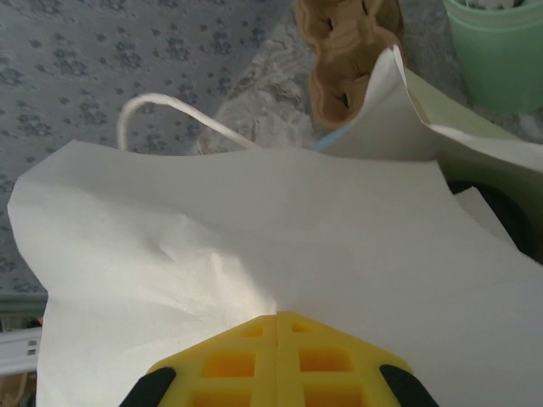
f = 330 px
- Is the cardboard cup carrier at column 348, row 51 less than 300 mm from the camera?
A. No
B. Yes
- A. No
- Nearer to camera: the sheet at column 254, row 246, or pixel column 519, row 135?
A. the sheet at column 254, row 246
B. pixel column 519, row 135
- A. the sheet at column 254, row 246
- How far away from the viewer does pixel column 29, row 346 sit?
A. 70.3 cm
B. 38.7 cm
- B. 38.7 cm
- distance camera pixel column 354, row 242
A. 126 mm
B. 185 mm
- A. 126 mm
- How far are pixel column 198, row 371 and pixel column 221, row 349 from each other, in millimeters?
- 9 mm
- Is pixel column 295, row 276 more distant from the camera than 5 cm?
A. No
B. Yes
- B. Yes
